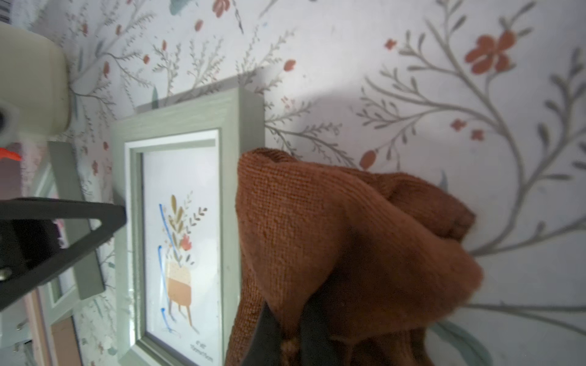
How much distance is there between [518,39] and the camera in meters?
0.067

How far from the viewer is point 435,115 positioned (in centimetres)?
7.8

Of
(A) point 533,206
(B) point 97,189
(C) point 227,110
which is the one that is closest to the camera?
(A) point 533,206

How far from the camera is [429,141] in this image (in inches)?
3.14

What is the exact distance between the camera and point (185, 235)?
0.148 m

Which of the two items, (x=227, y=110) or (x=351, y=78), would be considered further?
(x=227, y=110)

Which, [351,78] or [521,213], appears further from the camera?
[351,78]

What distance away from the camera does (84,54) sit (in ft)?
0.801

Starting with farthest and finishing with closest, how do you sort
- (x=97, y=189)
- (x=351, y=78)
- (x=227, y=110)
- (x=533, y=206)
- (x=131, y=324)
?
(x=97, y=189) → (x=131, y=324) → (x=227, y=110) → (x=351, y=78) → (x=533, y=206)

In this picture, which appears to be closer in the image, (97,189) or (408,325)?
(408,325)

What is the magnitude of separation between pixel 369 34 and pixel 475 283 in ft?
0.325

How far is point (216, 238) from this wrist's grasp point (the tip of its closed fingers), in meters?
0.064

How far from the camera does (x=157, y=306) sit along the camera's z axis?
16.5 centimetres

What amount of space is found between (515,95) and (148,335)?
0.870 feet

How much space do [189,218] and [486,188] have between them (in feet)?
0.531

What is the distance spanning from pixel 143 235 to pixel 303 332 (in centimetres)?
16.4

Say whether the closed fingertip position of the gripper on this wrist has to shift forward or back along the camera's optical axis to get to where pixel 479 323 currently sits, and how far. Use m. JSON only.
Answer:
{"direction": "back", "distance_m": 0.020}

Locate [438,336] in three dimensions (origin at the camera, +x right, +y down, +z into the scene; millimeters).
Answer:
(59, 58, 81)

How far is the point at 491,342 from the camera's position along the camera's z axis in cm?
7.3

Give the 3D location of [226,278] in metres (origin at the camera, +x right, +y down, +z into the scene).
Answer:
(-0.039, 0.055, 0.123)

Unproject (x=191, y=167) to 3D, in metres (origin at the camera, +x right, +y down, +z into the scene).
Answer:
(-0.069, -0.007, 0.143)

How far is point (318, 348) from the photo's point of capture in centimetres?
6.0

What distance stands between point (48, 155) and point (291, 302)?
0.374 metres

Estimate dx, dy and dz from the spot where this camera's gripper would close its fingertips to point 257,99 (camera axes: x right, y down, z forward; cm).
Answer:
(-2.0, -9.4, 2.3)

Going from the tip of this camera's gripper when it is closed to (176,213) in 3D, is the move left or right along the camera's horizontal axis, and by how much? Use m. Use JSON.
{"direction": "left", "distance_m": 0.086}

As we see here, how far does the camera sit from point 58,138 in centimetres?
30.6

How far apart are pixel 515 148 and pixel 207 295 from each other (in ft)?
0.566
